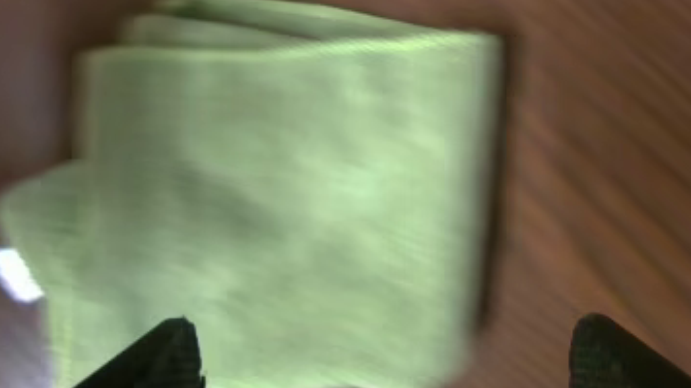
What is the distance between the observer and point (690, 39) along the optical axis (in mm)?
223

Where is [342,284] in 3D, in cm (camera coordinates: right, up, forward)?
(-0.1, -3.0, 21.6)

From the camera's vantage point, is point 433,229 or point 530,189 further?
point 530,189

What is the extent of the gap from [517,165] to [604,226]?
1.54 inches

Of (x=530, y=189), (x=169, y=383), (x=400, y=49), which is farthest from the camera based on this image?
(x=530, y=189)

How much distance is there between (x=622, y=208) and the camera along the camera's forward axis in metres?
0.23

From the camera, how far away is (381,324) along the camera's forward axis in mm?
212

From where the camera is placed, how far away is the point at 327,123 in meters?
0.22

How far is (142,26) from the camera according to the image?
0.24m

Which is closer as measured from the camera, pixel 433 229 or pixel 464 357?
pixel 433 229

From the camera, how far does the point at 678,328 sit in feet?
0.76

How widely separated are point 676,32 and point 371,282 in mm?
145

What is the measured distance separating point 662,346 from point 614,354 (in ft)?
0.58

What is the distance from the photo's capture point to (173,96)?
0.23 metres

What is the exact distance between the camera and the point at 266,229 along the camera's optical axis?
0.22 metres

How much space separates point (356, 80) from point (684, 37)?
12.4 cm

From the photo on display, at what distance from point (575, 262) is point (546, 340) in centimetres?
3.1

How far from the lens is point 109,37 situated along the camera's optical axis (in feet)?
0.81

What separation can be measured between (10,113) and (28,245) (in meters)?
0.05

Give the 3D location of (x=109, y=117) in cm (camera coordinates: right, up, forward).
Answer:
(-8.4, 2.8, 22.9)

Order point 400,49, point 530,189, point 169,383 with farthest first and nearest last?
point 530,189 → point 400,49 → point 169,383

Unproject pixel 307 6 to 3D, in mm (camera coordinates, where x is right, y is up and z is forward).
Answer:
(-14, 72, 237)
